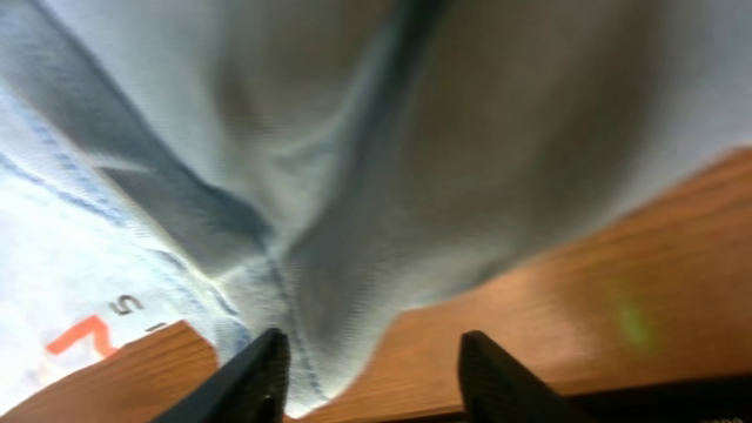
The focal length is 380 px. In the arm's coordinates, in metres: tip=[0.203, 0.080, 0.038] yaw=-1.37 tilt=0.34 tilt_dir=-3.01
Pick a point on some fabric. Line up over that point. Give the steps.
Fabric: at (314, 158)
Spot straight below the gripper: (376, 219)
Gap right in the image ≈ -0.018 m
Gap up in the image ≈ 0.027 m
Image right, in the arm's axes = (cos(yaw), sin(yaw)) = (cos(-1.37), sin(-1.37)) = (0.199, -0.980)
Image up, in the arm's axes = (-sin(yaw), cos(yaw)) = (0.980, 0.199)
Move = gap right × image right + gap up × image up = -0.018 × (0.199, -0.980) + 0.027 × (0.980, 0.199) = (0.023, 0.023) m
New position = tip + move = (0.203, 0.080) + (0.023, 0.023) = (0.226, 0.103) m
Distance to move = √(0.023² + 0.023²) = 0.033 m
Lined up already (within 0.02 m)? 0.033 ≥ 0.02, so no
